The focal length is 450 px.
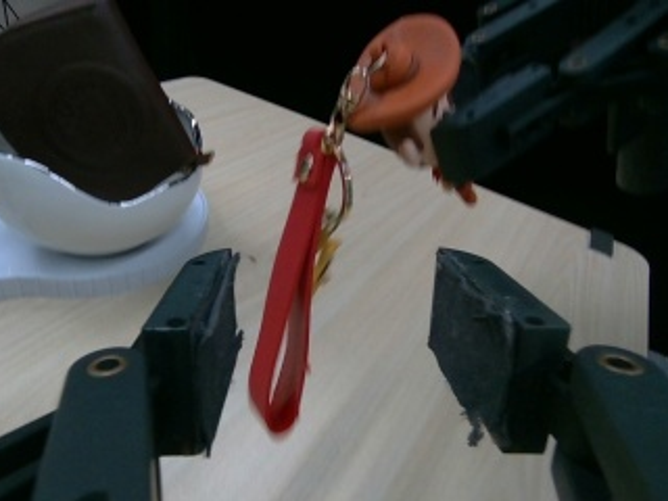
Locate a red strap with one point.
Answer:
(293, 303)

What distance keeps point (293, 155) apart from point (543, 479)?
1.221 feet

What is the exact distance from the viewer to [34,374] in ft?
0.725

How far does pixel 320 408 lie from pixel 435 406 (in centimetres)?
6.7

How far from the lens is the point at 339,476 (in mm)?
215

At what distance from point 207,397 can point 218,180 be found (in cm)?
36.6

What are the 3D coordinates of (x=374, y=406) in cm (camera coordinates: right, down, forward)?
(2.2, 8.6, 25.2)

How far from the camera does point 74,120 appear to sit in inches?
9.41

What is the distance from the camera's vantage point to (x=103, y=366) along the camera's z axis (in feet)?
0.217

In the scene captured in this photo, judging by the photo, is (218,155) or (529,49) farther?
(218,155)

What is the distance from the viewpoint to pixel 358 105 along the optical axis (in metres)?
0.132

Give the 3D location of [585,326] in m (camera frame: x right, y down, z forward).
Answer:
(0.186, 0.057, 0.349)

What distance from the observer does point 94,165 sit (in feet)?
0.831

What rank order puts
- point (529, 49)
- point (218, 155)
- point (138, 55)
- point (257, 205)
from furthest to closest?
1. point (218, 155)
2. point (257, 205)
3. point (138, 55)
4. point (529, 49)

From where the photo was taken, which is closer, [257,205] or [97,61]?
[97,61]

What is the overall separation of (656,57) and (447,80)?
65 millimetres

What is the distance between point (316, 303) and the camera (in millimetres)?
309

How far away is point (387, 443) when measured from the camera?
0.772ft
